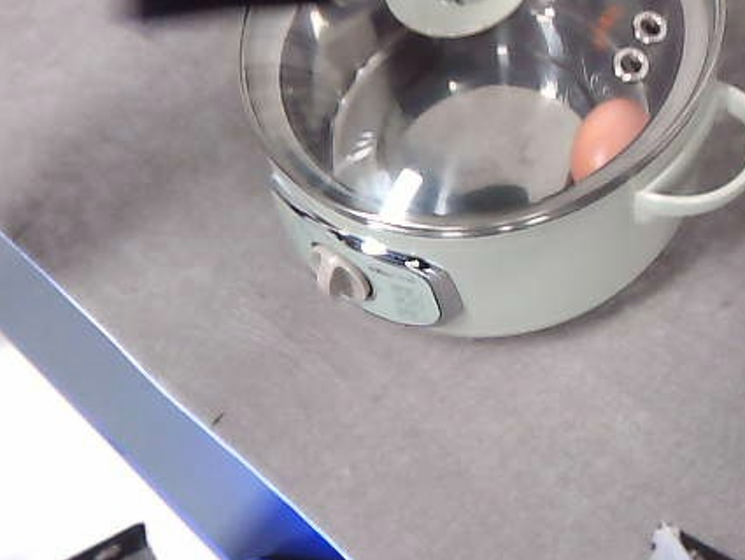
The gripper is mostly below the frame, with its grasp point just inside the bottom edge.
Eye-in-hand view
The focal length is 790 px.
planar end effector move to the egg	110 mm to the right, then 53 mm up.
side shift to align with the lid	19 mm to the right.
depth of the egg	413 mm.
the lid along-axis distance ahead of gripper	435 mm.
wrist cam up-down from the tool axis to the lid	61 mm up.
